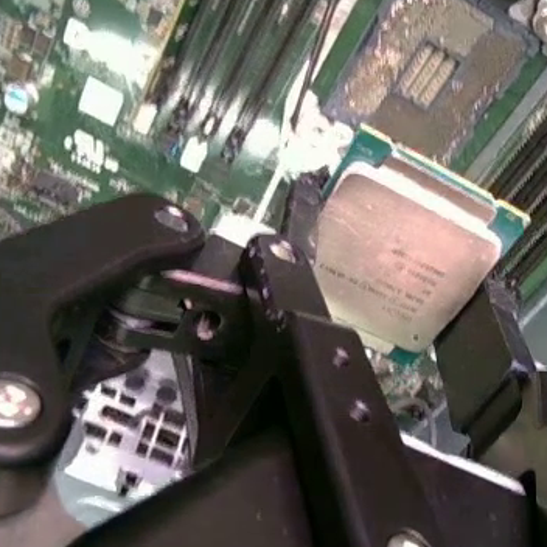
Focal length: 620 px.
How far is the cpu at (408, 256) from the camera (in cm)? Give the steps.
True span: about 4.3 cm
Opposite edges: (322, 207), (473, 293)
Apparent span = sqrt((473 - 322)^2 + (293 - 207)^2) = 174 px
Distance from the camera = focal length * true span / apparent span = 620 * 4.3 / 174 = 15.3 cm
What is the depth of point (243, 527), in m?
0.066
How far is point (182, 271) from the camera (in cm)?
10.6
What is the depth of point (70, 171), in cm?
23.5
